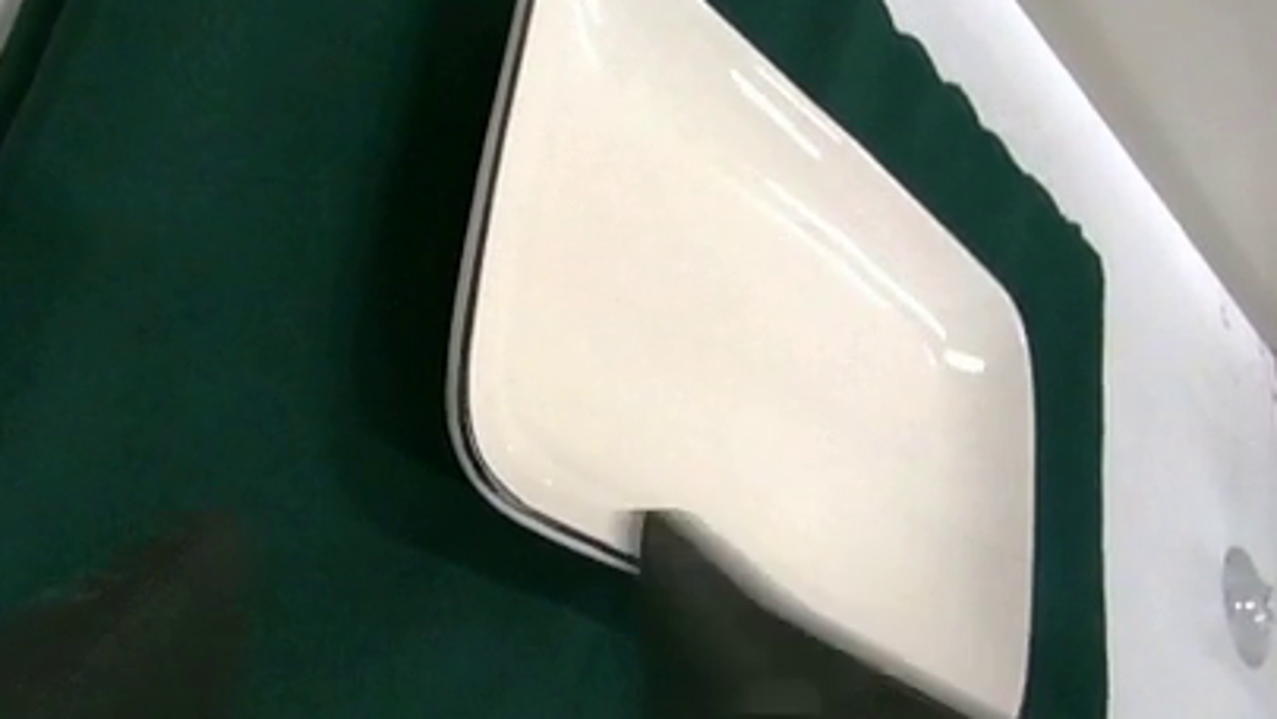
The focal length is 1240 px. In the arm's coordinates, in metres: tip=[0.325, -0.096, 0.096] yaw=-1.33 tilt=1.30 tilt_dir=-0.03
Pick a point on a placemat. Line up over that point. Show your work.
Placemat: at (178, 304)
Going straight down, the gripper lands at: (115, 611)
Error right in the picture ≈ 0.004 m
Error up in the picture ≈ 0.056 m
Picture right, in the arm's axes = (cos(yaw), sin(yaw)) = (cos(-1.33), sin(-1.33)) = (0.238, -0.971)
Picture up, in the arm's axes = (-sin(yaw), cos(yaw)) = (0.971, 0.238)
Move = error right × picture right + error up × picture up = 0.004 × (0.238, -0.971) + 0.056 × (0.971, 0.238) = (0.055, 0.009) m
Target = tip + move = (0.325, -0.096) + (0.055, 0.009) = (0.380, -0.087) m
Distance to move = √(0.055² + 0.009²) = 0.056 m
Lined up before moving (within 0.02 m)? 0.056 ≥ 0.02, so no
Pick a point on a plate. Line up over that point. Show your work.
Plate: at (717, 323)
Going straight down, the gripper lands at: (115, 611)
Error right in the picture ≈ 0.161 m
Error up in the picture ≈ 0.089 m
Picture right, in the arm's axes = (cos(yaw), sin(yaw)) = (cos(-1.33), sin(-1.33)) = (0.238, -0.971)
Picture up, in the arm's axes = (-sin(yaw), cos(yaw)) = (0.971, 0.238)
Move = error right × picture right + error up × picture up = 0.161 × (0.238, -0.971) + 0.089 × (0.971, 0.238) = (0.125, -0.135) m
Target = tip + move = (0.325, -0.096) + (0.125, -0.135) = (0.450, -0.231) m
Distance to move = √(0.125² + (-0.135)²) = 0.184 m
Lined up before moving (within 0.02 m)? 0.184 ≥ 0.02, so no
